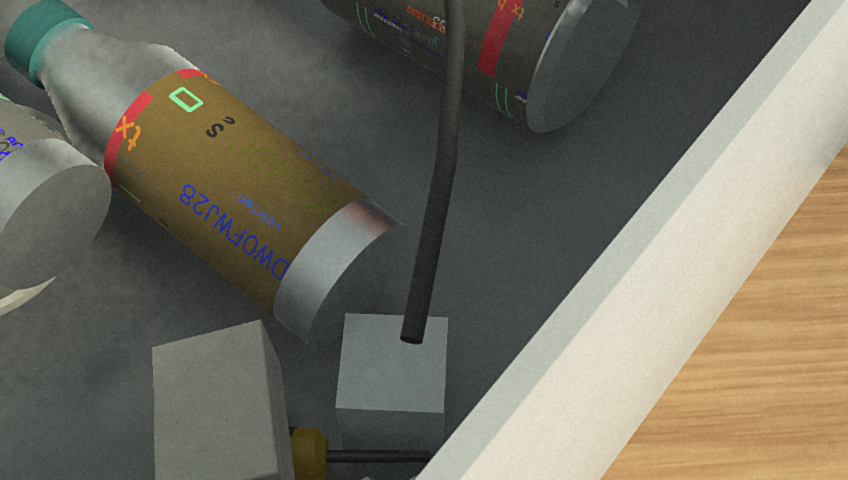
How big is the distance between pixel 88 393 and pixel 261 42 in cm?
16.6

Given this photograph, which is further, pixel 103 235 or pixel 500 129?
pixel 500 129

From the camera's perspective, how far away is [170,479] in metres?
0.286

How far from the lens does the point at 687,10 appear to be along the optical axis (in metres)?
0.447

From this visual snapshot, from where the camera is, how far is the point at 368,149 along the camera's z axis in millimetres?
408

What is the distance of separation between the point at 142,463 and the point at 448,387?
0.103 meters

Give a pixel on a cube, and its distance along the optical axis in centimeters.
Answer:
(391, 385), 31.8 centimeters

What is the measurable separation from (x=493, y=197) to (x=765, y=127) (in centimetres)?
18.0

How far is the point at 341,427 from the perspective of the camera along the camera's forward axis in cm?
32.6

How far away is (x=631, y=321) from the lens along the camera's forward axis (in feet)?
0.705

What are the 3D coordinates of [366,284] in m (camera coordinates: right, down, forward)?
(-0.019, 0.015, 0.346)

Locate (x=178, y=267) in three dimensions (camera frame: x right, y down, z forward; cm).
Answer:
(-8.9, 1.0, 37.9)

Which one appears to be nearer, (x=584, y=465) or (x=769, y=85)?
(x=769, y=85)

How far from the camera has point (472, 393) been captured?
1.152 feet

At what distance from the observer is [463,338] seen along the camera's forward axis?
0.362 meters

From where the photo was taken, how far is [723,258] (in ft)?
0.940

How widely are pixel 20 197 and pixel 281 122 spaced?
129mm

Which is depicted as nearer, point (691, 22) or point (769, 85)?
point (769, 85)
